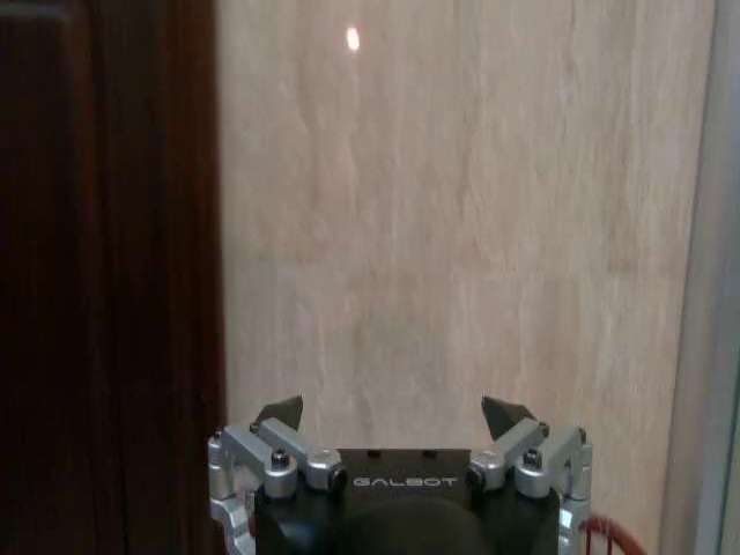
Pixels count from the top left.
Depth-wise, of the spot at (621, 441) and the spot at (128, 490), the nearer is the spot at (621, 441).
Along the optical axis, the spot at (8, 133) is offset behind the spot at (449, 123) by 89 mm.
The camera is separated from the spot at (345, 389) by 423 mm.
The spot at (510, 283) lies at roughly 414 mm from the camera.
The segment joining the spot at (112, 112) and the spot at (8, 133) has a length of 137 mm.
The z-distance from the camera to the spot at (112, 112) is 483 mm.
